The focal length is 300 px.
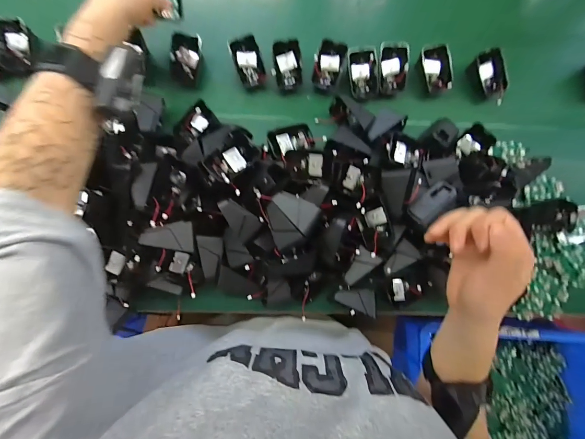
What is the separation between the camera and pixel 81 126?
11.00 inches

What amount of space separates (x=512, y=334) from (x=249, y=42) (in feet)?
2.33

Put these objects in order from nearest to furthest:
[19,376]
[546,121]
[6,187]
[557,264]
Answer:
1. [19,376]
2. [6,187]
3. [557,264]
4. [546,121]

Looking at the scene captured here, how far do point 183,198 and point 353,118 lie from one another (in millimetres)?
275

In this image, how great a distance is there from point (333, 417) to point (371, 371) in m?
0.07

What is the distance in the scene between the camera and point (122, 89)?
29.0 centimetres

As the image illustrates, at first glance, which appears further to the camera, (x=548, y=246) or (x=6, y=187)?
(x=548, y=246)

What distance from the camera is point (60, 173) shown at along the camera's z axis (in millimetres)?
265

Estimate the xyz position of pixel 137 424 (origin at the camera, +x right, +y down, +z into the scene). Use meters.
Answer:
(-0.101, 0.133, 0.193)

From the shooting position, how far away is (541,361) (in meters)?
0.67

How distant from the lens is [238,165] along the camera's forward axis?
0.39 m

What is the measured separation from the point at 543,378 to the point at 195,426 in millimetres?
804

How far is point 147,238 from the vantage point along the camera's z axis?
1.188 feet

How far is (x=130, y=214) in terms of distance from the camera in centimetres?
39.9

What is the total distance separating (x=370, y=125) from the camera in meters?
0.44

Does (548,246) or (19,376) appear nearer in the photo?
(19,376)

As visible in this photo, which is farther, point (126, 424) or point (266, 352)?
point (266, 352)

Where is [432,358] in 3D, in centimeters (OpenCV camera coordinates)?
(16.5, 16.5, 35.1)

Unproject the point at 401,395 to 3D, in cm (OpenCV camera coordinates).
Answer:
(9.7, 15.7, 26.5)

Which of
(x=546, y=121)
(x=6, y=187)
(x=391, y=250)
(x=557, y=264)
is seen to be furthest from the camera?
(x=546, y=121)

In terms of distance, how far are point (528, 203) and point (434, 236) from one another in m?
0.29

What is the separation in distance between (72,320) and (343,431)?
0.21 metres

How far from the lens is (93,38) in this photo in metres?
0.30
